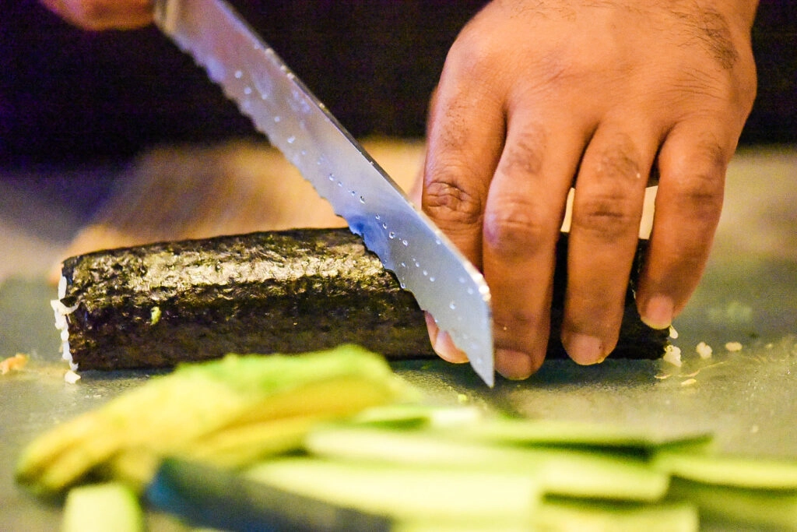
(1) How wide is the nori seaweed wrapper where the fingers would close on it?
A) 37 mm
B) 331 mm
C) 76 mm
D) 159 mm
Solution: A
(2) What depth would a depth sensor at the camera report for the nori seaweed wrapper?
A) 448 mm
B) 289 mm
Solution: B
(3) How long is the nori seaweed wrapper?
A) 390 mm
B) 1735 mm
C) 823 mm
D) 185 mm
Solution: D
